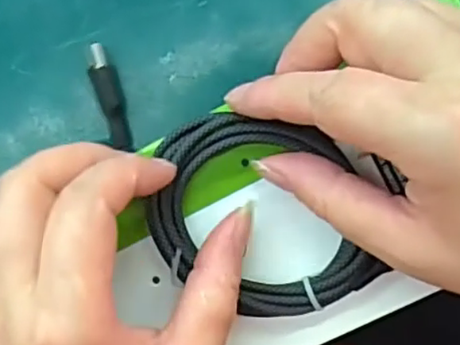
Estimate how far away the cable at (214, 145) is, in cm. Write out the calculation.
Edge pixels: (90, 46), (389, 269)
True size ≈ 14.3 cm
Size in pixels = √((389 − 90)² + (269 − 46)²) = 373 px
Focal length ≈ 620 px
Depth = focal length × true size ÷ size in pixels = 620 × 14.3 ÷ 373 = 23.8 cm
